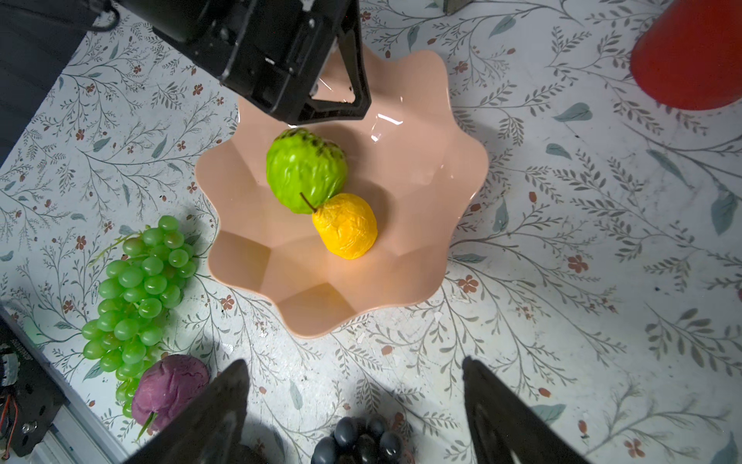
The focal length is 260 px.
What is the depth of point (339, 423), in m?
0.201
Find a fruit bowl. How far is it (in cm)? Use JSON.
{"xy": [416, 163], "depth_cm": 24.9}
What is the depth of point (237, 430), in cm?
8.4
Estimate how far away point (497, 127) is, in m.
0.260
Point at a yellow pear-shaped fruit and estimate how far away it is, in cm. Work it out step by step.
Position in the image: (344, 219)
Edges: (330, 198), (364, 253)
Apparent size = √((364 - 330)² + (253 - 198)²) = 65 px
Real size ≈ 5.4 cm
Distance = focal length · real size / apparent size = 260 · 5.4 / 65 = 21.6 cm
